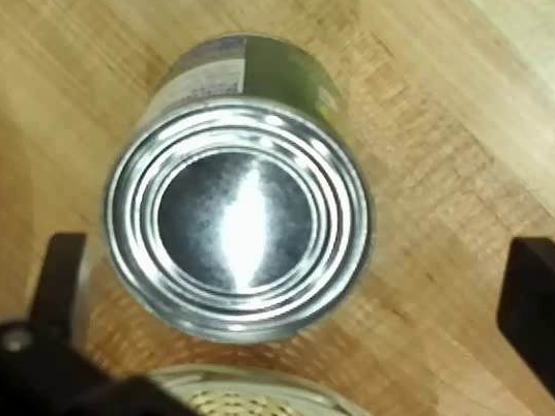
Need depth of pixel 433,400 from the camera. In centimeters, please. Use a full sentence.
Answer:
Measured from the camera, pixel 433,400 is 30.1 centimeters away.
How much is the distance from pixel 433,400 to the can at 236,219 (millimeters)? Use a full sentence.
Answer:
Going straight from pixel 433,400 to the can at 236,219 covers 153 millimeters.
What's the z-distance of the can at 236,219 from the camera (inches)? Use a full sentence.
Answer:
The distance from the camera to the can at 236,219 is 7.2 inches.
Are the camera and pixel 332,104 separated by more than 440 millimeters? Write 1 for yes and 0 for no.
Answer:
0
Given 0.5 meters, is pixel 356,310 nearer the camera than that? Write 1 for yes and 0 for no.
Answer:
1
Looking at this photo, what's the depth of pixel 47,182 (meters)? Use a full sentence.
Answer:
Measured from the camera, pixel 47,182 is 0.265 meters away.
